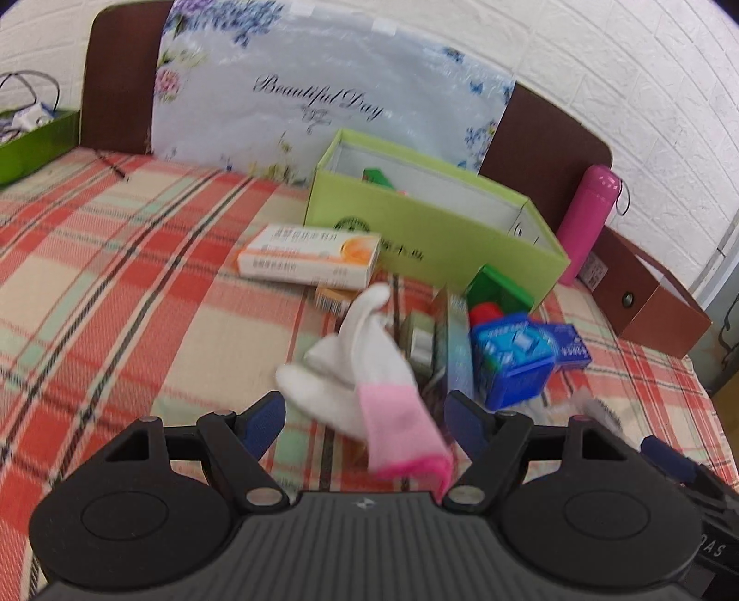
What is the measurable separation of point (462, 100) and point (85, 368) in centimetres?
49.6

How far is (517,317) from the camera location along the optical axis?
0.878 feet

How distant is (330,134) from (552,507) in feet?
1.537

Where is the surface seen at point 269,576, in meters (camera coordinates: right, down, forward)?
(-0.015, 0.040, 0.039)

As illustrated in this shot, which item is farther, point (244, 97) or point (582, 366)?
point (244, 97)

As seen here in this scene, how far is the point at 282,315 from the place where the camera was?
270 mm

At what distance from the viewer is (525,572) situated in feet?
0.125

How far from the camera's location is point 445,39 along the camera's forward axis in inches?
13.39

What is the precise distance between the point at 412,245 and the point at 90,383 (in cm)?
30.0

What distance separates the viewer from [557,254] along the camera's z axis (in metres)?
0.344

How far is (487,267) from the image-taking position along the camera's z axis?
31.3 centimetres

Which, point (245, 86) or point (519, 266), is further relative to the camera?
point (245, 86)

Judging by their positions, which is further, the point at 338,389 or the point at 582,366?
the point at 582,366

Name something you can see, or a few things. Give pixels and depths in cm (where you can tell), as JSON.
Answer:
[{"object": "white-and-pink sock", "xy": [370, 375]}, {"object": "plaid bed", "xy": [116, 278], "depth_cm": 23.8}, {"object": "orange-and-white carton", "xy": [310, 254], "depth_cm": 27.4}, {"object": "open green box", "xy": [434, 217], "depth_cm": 30.5}]

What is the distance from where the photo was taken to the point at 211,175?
0.405 m

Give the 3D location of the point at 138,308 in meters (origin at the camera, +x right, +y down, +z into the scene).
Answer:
(-0.177, -0.003, 0.227)

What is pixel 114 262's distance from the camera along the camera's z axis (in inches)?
9.76

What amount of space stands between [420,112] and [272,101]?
0.650 feet
